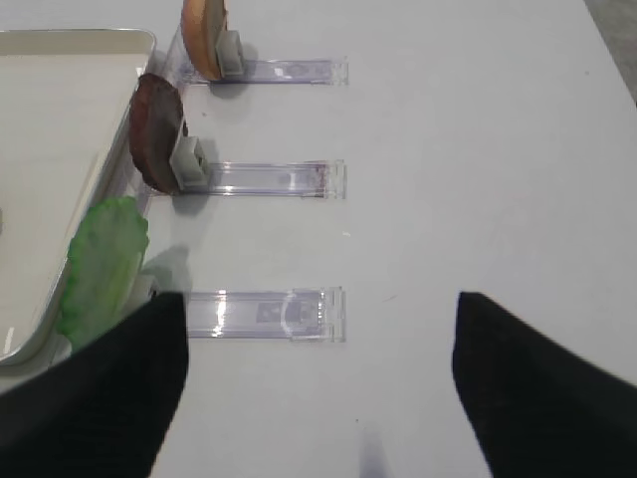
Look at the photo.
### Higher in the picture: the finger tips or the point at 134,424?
the finger tips

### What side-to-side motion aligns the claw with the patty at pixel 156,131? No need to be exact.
118 millimeters left

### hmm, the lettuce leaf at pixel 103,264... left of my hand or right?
left

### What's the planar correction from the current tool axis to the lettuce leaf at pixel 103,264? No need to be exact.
125 millimeters left; 58 millimeters down

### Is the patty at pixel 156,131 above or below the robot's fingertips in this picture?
above

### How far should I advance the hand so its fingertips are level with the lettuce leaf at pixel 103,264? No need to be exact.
151 millimeters

